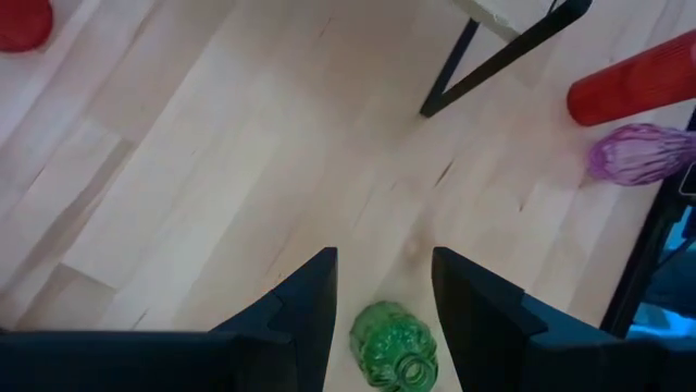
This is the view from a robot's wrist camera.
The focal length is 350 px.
| less depth (the point at 438,156 vs the green vase @ 394,347) | the green vase @ 394,347 |
| deeper of the point at 488,346 and the point at 360,125 | the point at 360,125 |
| larger camera distance the point at 384,68 or the point at 102,243 | the point at 384,68 |
| direct distance the point at 543,252–the green vase @ 394,347 | 19.7 cm |
| nearer of the point at 543,252 and the point at 224,143 | the point at 224,143 |
